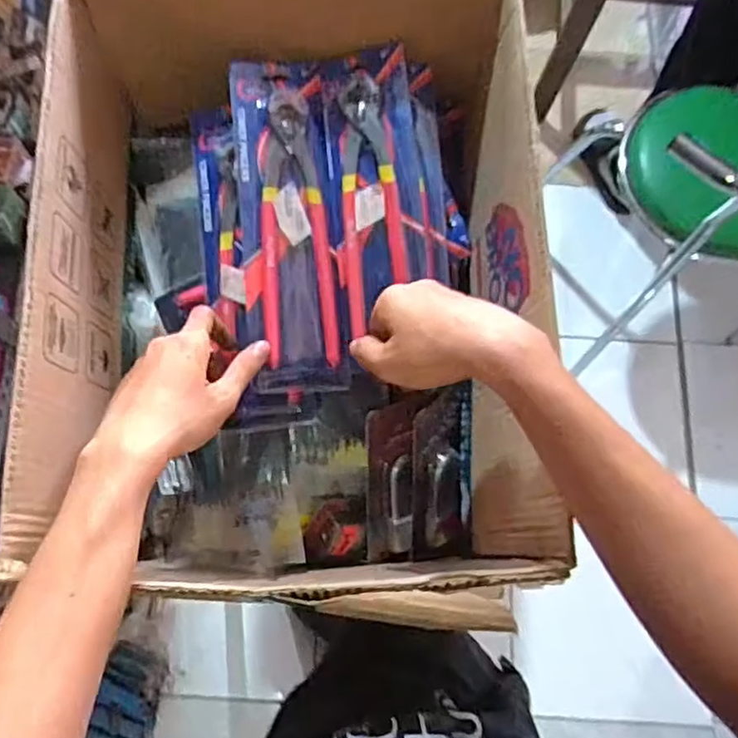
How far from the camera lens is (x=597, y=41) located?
2109 millimetres

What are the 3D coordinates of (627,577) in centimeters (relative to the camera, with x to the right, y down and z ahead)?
(13.8, 11.1, 35.6)

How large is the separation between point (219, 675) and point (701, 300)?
134.5 cm

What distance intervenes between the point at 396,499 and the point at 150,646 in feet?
3.129

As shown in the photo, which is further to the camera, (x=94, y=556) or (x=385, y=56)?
(x=385, y=56)

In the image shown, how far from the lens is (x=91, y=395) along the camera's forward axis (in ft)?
1.571

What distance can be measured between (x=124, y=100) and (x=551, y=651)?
1.384m

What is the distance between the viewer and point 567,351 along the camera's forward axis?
1.462m

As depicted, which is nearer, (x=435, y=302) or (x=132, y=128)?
(x=435, y=302)

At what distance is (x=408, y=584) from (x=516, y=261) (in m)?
0.241

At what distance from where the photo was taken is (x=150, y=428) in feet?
1.255

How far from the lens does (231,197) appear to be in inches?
20.64

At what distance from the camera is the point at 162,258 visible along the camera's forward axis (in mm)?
555

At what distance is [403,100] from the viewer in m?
0.548

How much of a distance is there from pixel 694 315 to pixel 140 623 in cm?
140.7

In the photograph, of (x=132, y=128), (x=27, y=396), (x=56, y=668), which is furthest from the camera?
(x=132, y=128)

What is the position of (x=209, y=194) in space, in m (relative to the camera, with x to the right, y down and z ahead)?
(-0.133, -0.146, 0.536)

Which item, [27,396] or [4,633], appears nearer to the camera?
[4,633]

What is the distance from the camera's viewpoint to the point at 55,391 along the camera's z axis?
42.1cm

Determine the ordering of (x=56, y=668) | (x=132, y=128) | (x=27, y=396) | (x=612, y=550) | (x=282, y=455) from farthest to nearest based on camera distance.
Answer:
(x=132, y=128) → (x=282, y=455) → (x=27, y=396) → (x=612, y=550) → (x=56, y=668)

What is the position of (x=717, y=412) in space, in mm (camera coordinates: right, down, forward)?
(783, 98, 1506)

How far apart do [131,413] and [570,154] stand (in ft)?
4.035

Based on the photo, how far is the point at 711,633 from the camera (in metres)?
0.336
